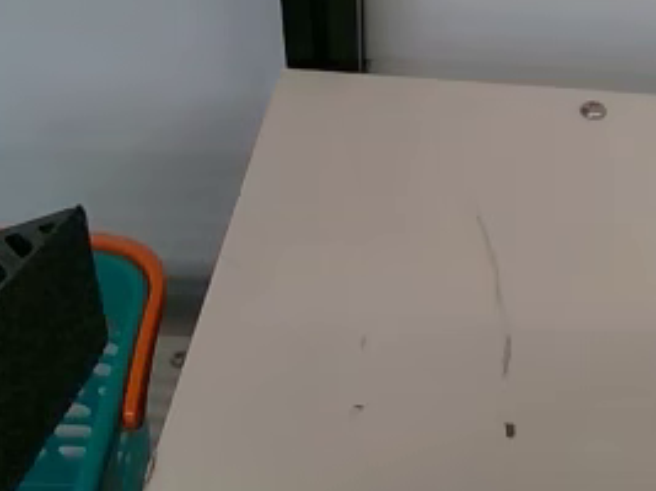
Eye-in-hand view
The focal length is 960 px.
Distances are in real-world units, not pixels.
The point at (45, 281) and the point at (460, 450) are 256 millimeters apart.
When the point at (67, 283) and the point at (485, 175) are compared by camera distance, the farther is the point at (485, 175).
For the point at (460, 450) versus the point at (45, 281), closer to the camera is the point at (45, 281).
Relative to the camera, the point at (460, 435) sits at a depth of 359 millimeters.
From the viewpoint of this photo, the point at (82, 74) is 605 millimeters away.
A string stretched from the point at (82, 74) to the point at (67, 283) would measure 501 millimeters.
